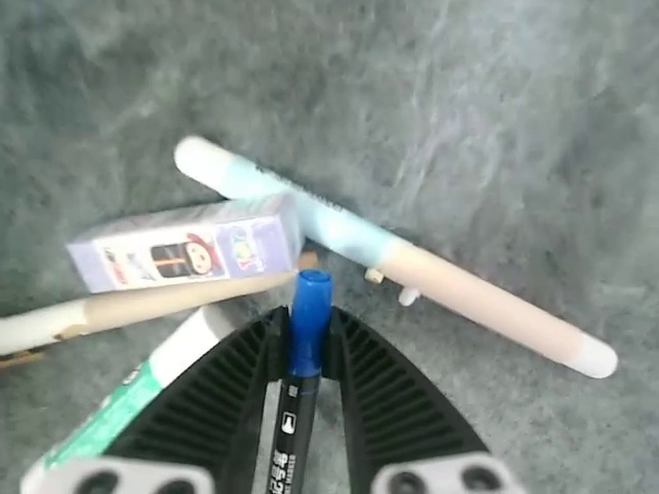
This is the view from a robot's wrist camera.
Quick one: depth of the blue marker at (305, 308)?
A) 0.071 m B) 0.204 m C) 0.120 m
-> C
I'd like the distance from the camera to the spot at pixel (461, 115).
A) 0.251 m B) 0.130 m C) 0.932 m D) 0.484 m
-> B
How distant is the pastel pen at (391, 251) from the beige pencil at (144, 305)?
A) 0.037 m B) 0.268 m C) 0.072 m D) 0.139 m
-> C
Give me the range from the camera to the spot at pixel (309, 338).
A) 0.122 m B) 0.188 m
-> A
